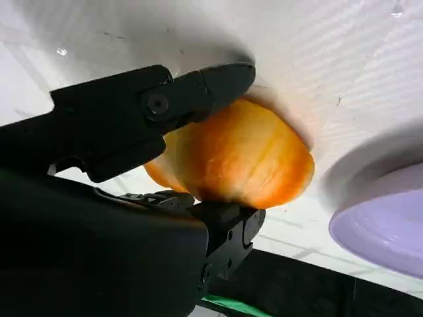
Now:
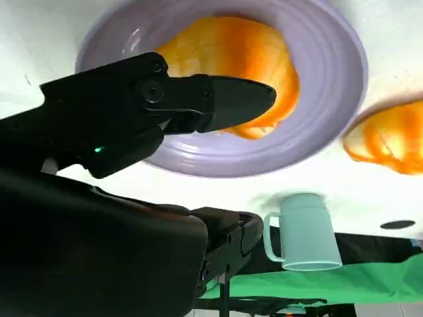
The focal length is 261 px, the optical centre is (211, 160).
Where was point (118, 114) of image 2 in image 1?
on the gripper
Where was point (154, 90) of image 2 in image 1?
on the gripper
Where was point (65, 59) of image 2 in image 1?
[318, 152]
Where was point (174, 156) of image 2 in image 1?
[384, 247]
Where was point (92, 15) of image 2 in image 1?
[400, 127]
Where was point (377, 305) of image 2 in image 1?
out of view
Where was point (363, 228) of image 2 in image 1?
out of view
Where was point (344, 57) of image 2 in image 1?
out of view
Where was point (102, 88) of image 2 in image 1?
on the gripper
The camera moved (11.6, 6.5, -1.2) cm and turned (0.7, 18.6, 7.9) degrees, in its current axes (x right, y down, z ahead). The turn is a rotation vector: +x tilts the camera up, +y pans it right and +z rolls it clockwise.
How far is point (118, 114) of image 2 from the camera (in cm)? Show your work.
Same point in image 1: it moves with the camera, so can't triangulate
Estimated depth ≈ 7.5 cm
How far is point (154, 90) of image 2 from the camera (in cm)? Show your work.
Same point in image 1: it moves with the camera, so can't triangulate
Estimated depth ≈ 8.0 cm
